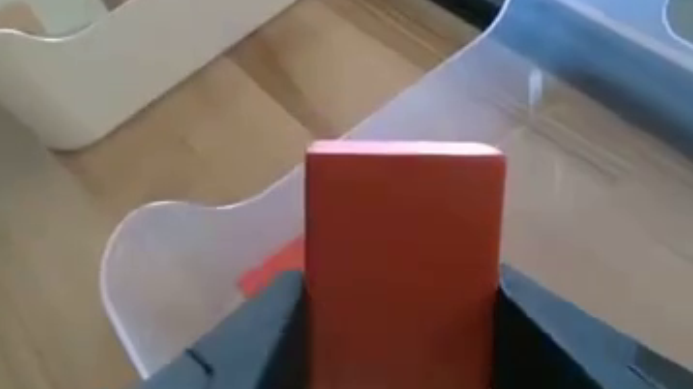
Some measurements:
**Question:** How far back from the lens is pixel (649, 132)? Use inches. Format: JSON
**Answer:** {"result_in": 10.0}

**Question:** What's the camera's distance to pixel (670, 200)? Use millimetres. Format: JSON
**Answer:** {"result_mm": 236}

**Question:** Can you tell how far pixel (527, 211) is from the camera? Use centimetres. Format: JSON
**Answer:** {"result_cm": 24.5}

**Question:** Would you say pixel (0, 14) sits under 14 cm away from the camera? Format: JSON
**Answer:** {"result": false}

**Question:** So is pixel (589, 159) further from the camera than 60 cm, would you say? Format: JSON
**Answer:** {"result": false}

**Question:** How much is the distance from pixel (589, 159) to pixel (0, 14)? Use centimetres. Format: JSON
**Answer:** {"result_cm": 31.4}

